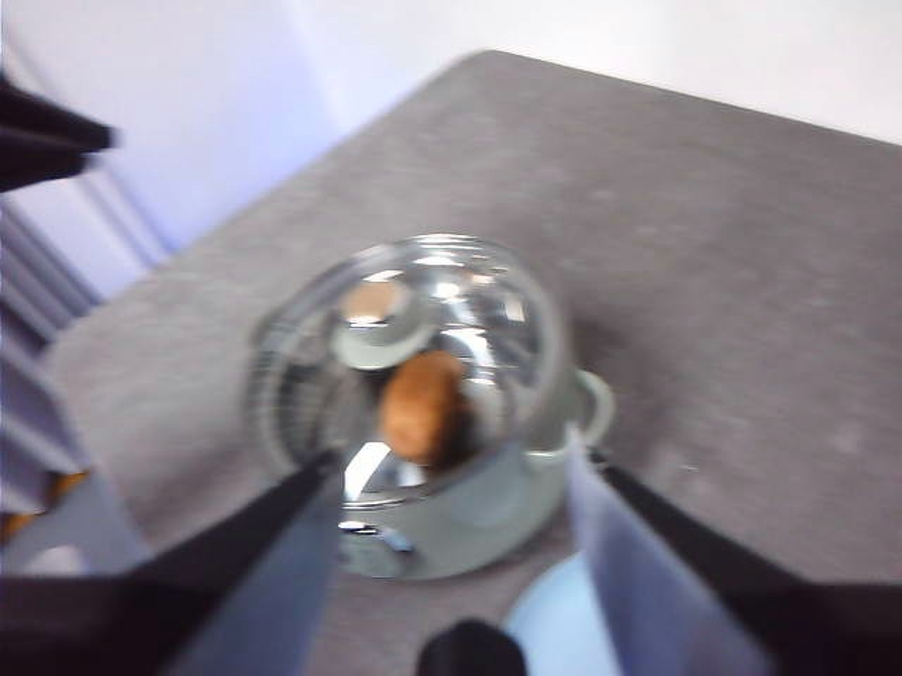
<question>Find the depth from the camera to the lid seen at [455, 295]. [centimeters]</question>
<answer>52.1</answer>
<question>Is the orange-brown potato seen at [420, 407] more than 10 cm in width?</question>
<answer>no</answer>
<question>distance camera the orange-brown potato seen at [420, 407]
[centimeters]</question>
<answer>45.9</answer>
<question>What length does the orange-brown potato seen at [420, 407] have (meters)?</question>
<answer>0.086</answer>
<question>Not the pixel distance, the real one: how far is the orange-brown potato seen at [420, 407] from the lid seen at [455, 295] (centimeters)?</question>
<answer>10.9</answer>
